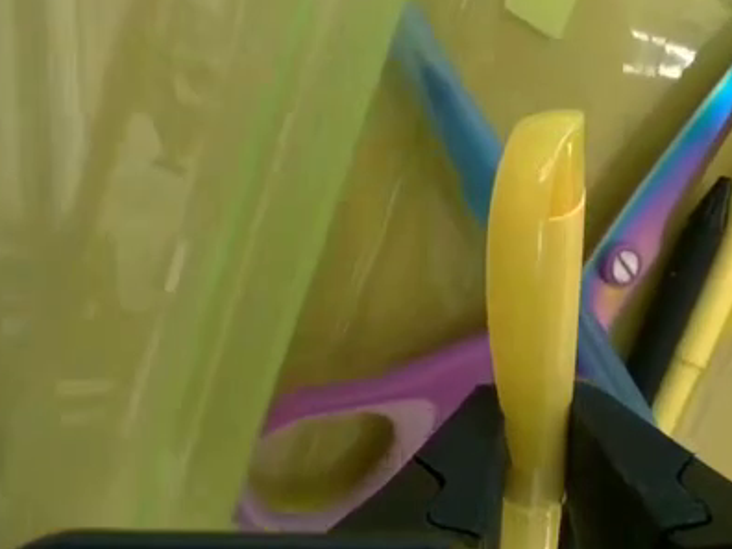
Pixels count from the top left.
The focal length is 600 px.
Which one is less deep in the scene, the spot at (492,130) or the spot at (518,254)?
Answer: Of the spot at (492,130) and the spot at (518,254), the camera is closer to the spot at (518,254).
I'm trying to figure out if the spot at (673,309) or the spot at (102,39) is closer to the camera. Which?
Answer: Comparing the spot at (673,309) and the spot at (102,39), the smaller distance from the camera belongs to the spot at (102,39).
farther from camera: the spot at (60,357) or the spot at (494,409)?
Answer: In this photo, of the spot at (60,357) and the spot at (494,409), the more distant one is the spot at (60,357).
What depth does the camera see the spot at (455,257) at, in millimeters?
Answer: Relative to the camera, the spot at (455,257) sits at a depth of 132mm.
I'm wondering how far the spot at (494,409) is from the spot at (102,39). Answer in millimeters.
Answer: The distance from the spot at (102,39) to the spot at (494,409) is 86mm.
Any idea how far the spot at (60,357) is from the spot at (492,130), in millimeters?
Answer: The distance of the spot at (60,357) from the spot at (492,130) is about 91mm.
